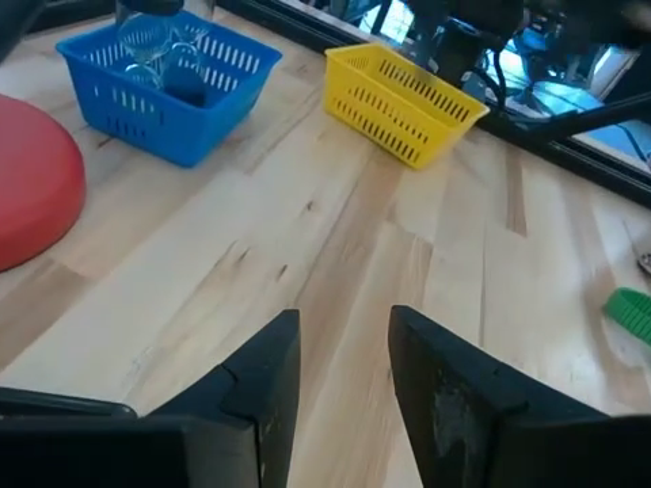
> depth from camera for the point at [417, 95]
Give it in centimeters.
approximately 50.5 cm
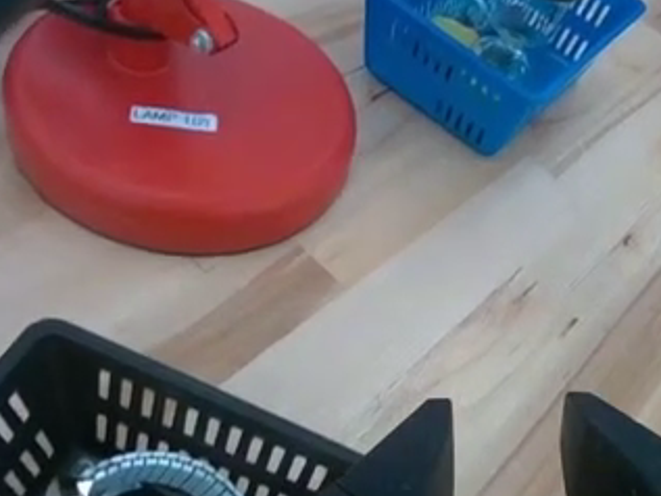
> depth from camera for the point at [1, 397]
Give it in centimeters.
approximately 19.3 cm
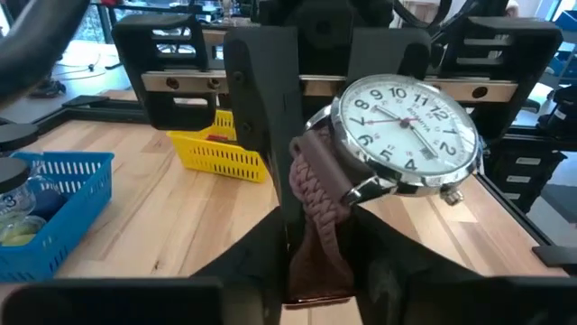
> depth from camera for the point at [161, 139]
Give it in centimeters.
approximately 50.7 cm
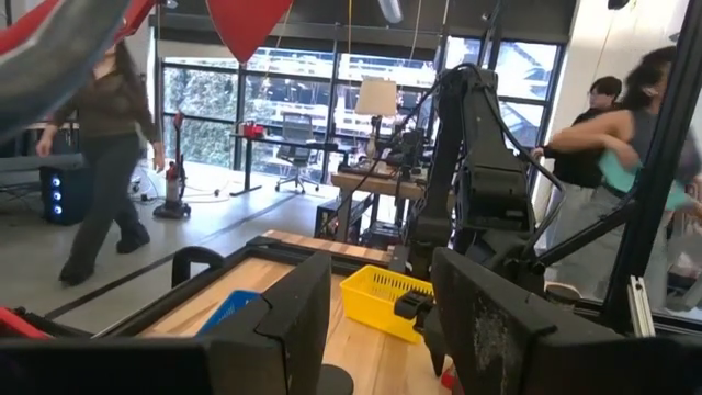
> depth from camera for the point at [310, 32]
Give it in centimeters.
approximately 461.6 cm
